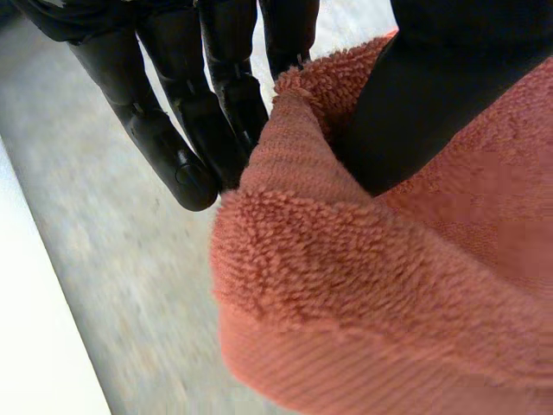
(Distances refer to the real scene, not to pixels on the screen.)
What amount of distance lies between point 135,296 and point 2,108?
34.71 inches

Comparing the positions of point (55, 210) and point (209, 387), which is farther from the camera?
point (55, 210)

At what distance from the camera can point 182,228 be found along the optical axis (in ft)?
2.047

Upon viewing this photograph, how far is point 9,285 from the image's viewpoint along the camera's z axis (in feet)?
2.238

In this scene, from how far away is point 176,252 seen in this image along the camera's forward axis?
619 millimetres

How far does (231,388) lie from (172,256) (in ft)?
0.819

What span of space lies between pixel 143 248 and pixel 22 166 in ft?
1.867

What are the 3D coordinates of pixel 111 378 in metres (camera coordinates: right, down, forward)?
(-0.316, 0.320, 0.640)

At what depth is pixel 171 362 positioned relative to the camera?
0.588 meters

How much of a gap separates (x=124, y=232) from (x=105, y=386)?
0.981 feet

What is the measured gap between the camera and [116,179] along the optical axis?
0.741m

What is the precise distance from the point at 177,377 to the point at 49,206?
57.4 cm

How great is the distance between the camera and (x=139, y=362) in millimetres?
620

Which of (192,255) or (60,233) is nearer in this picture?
(192,255)

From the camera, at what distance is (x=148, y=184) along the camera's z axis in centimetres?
68.9

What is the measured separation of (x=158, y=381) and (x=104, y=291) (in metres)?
0.230

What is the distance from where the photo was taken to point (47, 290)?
0.727 meters

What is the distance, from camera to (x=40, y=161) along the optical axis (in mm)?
908

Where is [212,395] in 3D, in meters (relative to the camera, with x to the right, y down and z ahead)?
(-0.100, 0.289, 0.526)

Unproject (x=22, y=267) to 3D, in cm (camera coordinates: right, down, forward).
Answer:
(-55.4, 12.5, 73.2)

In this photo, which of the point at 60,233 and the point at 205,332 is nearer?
the point at 205,332
